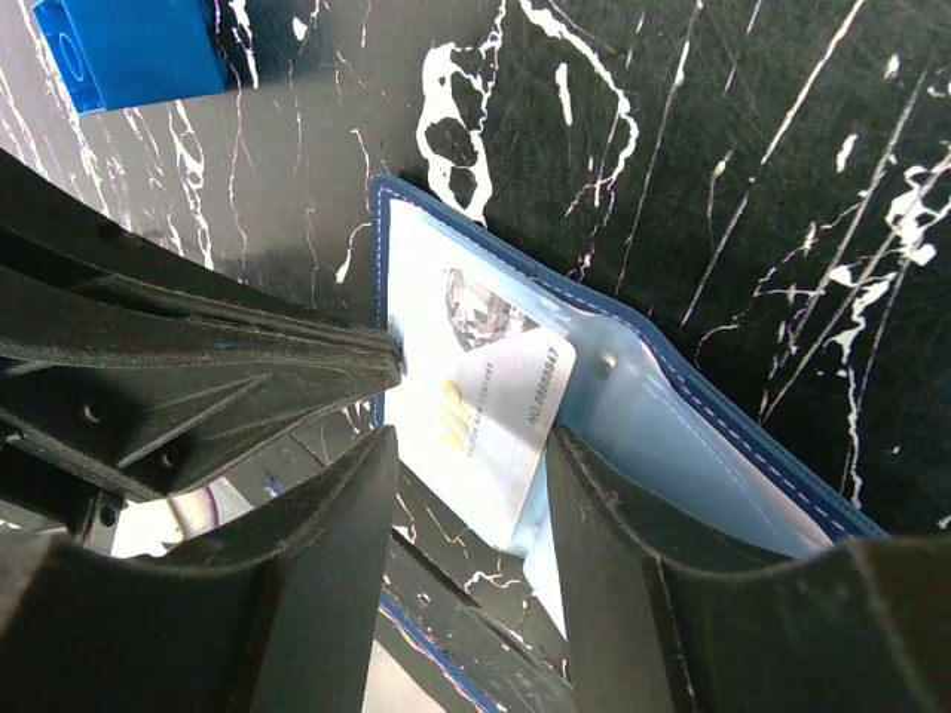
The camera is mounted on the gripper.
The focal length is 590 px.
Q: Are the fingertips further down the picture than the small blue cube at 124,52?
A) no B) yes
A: B)
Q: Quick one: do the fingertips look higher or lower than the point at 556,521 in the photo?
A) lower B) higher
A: B)
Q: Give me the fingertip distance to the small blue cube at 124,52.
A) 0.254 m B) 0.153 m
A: B)
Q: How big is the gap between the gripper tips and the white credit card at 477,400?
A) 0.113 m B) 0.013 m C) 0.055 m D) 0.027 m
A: B)
